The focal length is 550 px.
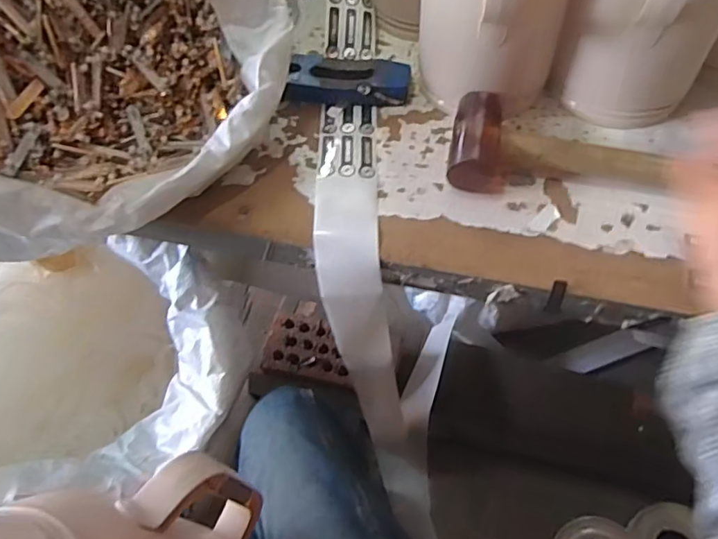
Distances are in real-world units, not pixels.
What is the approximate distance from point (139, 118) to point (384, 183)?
9.75 inches

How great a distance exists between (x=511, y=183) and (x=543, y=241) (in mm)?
69

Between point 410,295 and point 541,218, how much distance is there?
0.693 metres

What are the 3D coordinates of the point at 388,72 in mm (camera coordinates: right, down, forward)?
(31, -207, 572)

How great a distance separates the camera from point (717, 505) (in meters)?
0.334

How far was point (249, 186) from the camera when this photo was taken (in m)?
0.521

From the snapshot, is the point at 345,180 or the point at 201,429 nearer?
the point at 345,180

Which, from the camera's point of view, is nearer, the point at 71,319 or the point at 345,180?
the point at 345,180

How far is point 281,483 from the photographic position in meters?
0.523

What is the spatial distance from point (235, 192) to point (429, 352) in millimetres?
616

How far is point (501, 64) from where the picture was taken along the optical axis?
1.648 feet

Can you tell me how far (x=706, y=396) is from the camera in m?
0.345

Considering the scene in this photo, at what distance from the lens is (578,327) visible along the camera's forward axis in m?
1.089

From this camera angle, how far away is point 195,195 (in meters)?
0.500

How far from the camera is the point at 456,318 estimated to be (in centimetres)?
107.5

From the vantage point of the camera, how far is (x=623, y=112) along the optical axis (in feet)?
1.716

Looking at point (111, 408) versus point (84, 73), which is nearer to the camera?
point (84, 73)

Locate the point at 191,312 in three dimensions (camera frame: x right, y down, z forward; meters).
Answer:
(-0.178, 0.045, 0.586)

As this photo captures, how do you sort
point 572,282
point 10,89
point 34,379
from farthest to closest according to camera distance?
point 34,379 → point 10,89 → point 572,282

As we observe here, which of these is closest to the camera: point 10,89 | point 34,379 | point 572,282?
point 572,282

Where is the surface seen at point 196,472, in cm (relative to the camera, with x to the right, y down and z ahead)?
(-9.7, 12.1, 33.1)

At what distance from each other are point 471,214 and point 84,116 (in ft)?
1.227

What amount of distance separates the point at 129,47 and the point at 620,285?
50.9 cm
